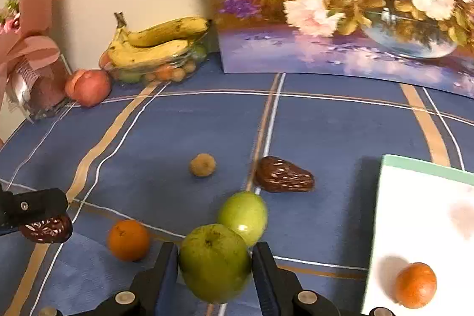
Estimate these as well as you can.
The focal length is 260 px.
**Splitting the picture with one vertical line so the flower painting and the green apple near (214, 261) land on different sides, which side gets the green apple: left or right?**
Left.

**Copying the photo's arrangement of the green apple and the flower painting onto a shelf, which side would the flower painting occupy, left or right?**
Right.

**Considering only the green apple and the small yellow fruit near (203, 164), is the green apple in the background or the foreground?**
The foreground.

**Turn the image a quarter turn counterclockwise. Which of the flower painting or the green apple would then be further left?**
The flower painting.

